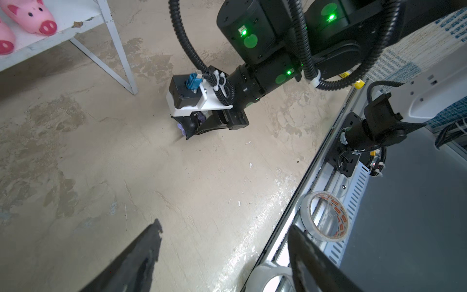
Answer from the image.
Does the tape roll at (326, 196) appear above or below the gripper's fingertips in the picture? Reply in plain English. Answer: The tape roll at (326, 196) appears above the gripper's fingertips in the picture.
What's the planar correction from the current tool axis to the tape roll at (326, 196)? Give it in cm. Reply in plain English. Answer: The gripper should go 22.8cm to the right and 17.3cm down.
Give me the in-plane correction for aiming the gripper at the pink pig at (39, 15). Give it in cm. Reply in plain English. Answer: About 19.2cm to the left and 12.1cm up.
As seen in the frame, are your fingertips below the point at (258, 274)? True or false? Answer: False.
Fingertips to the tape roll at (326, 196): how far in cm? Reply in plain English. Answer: Estimated at 35.2cm.
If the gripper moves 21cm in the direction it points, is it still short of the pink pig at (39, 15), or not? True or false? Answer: false
